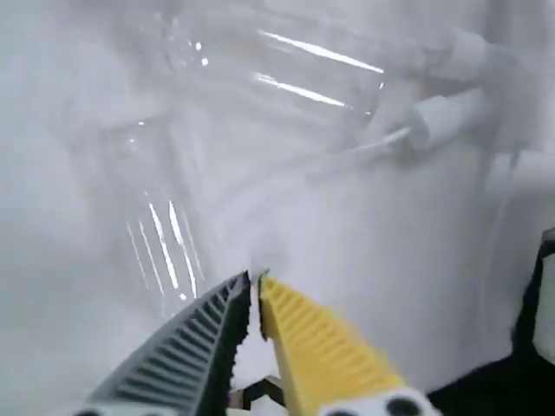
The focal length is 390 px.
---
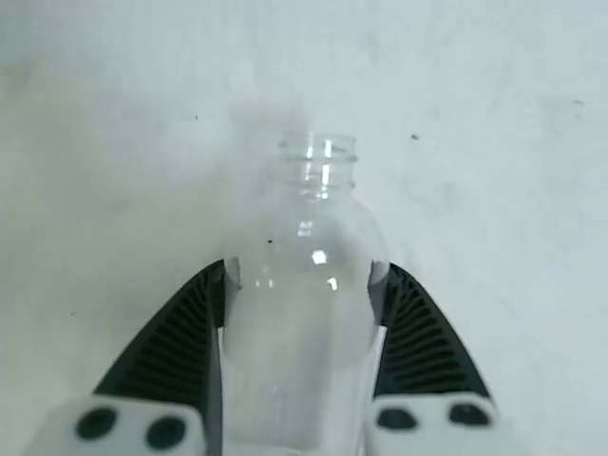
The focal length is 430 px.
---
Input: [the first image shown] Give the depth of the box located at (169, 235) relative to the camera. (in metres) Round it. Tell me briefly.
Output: About 0.21 metres.
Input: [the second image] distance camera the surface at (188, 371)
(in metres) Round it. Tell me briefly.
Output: Approximately 0.09 metres.
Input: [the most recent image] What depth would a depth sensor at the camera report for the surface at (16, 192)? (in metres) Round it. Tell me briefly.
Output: Maybe 0.13 metres.
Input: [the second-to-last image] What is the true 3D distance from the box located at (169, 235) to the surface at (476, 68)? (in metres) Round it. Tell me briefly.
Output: Just about 0.18 metres.
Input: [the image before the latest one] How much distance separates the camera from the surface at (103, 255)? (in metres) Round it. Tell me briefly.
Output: 0.21 metres, roughly.
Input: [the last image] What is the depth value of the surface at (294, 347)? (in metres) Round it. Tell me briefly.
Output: Maybe 0.14 metres.
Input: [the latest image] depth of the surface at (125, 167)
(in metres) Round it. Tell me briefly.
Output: Depth: 0.13 metres.
